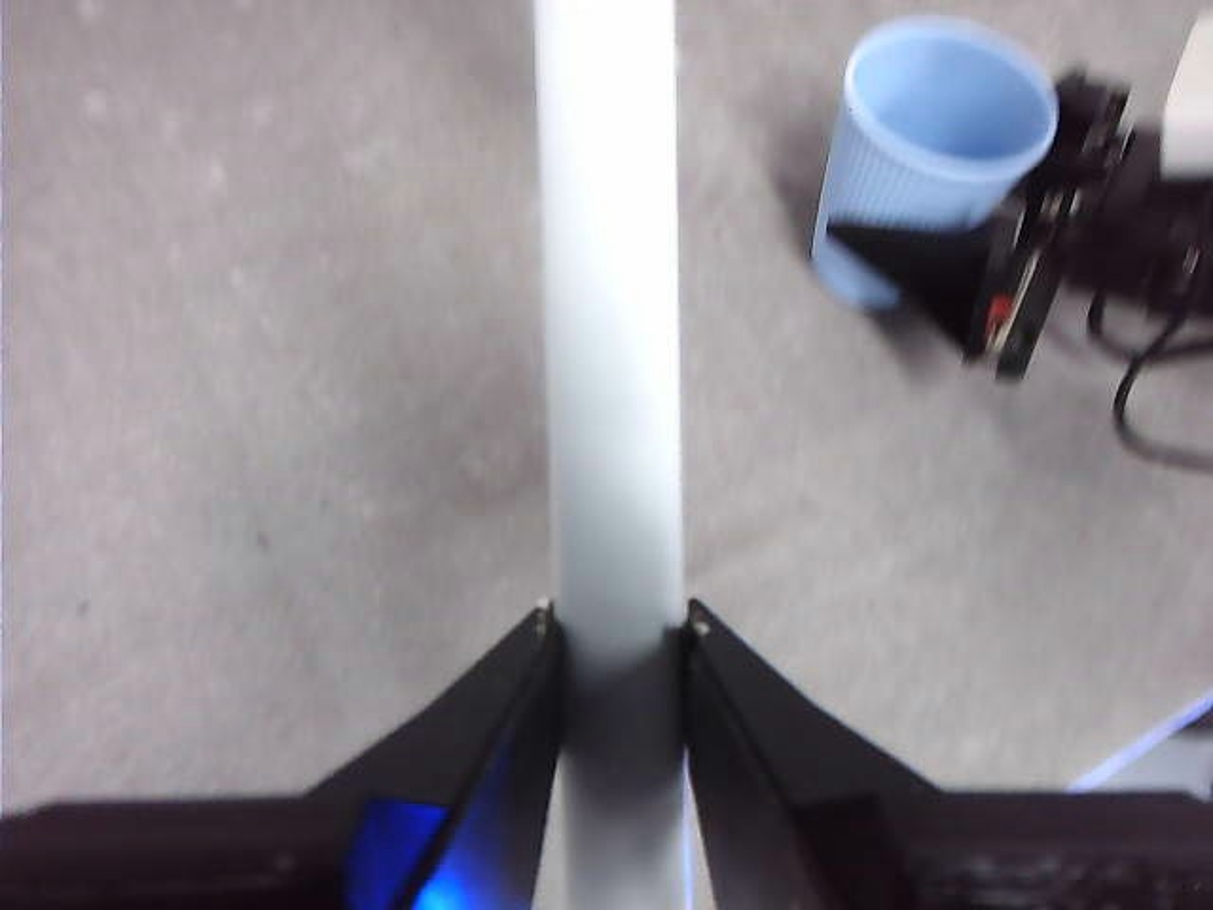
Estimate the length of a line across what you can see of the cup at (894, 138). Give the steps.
Real size ≈ 7.5 cm
Edges: (844, 92), (980, 218)
Apparent size = √((980 - 844)² + (218 - 92)²) = 185 px
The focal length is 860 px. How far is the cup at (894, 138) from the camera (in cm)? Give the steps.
Distance = focal length × real size / apparent size = 860 × 7.5 / 185 = 34.9 cm
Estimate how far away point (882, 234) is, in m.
0.370
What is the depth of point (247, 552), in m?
0.368
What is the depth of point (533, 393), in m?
0.404
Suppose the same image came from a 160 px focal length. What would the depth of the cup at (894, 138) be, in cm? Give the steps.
Distance = focal length × real size / apparent size = 160 × 7.5 / 185 = 6.5 cm
